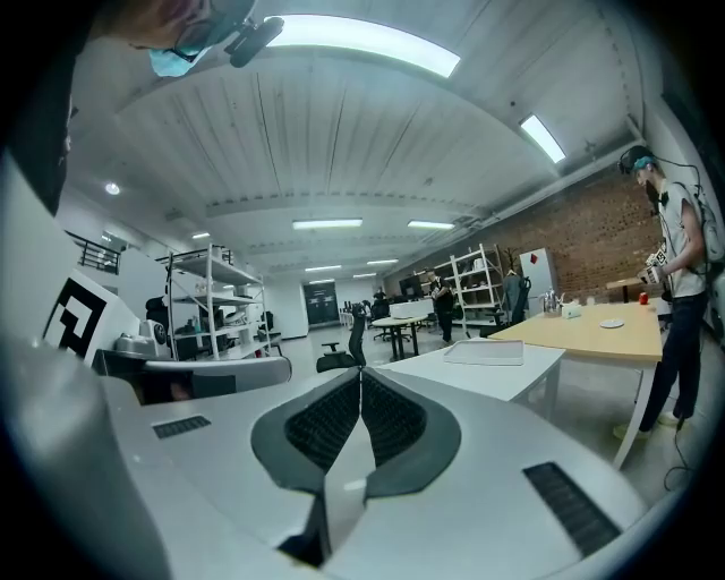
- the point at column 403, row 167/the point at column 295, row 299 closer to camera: point at column 403, row 167
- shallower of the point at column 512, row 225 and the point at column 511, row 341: point at column 511, row 341
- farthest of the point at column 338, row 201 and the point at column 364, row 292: point at column 364, row 292
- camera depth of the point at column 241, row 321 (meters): 2.50
